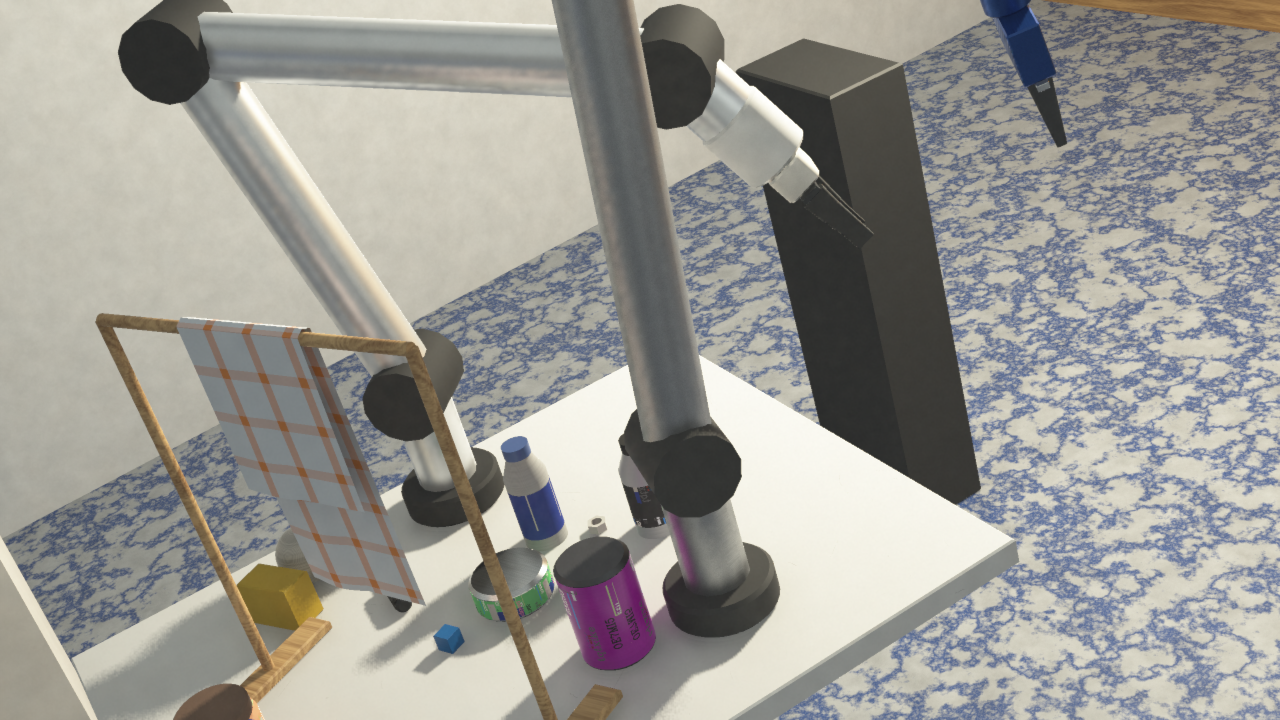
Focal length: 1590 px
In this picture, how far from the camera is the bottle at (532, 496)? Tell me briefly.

Close to 5.5ft.

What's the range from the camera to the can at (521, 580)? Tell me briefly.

Estimated at 5.3ft.

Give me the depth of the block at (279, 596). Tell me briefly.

It's about 5.5ft away.

